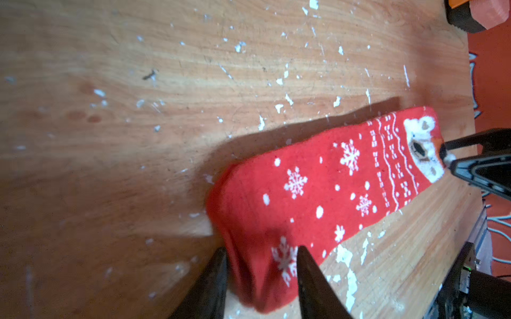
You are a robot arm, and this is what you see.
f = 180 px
Question: With depth held fixed, what translation aligns the gripper with the red snowflake sock? Reply in plain English.
Answer: Move 4cm to the right and 1cm up.

Question: How far forward of the tool tip is the red snowflake sock, along the tool axis? Reply in plain English.
Answer: 3cm or so.

